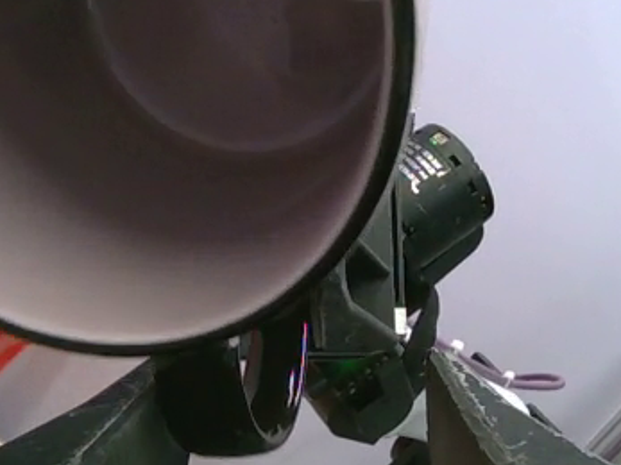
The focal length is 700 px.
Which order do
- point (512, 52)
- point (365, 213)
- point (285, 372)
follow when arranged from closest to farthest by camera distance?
point (365, 213)
point (285, 372)
point (512, 52)

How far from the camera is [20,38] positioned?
13.1 cm

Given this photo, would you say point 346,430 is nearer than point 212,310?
No

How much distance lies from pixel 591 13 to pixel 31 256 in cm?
79.8

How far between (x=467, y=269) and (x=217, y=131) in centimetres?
70.6

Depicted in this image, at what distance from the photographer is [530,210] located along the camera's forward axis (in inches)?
31.82

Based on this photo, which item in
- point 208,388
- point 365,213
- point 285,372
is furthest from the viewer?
point 285,372

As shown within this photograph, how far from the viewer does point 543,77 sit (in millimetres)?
785

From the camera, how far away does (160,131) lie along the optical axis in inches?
5.76

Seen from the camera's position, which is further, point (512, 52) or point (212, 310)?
point (512, 52)

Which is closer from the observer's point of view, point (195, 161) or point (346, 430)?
point (195, 161)

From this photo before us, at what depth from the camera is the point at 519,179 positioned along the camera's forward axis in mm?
803

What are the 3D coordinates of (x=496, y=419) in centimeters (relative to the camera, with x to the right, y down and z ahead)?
(2.7, 2.7, 9.8)

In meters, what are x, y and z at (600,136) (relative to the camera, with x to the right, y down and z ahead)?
(0.338, -0.111, 0.795)

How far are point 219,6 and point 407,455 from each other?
1.590 ft

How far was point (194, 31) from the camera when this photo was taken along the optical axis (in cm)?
14.7

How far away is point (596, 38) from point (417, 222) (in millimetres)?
591

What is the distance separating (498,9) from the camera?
77.4 cm

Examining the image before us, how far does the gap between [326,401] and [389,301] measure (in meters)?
0.135

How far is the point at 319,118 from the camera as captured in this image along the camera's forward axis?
144 mm

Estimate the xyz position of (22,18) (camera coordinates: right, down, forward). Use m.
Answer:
(-0.053, -0.040, 0.132)

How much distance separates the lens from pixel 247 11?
144 mm

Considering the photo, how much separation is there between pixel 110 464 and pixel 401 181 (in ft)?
0.755
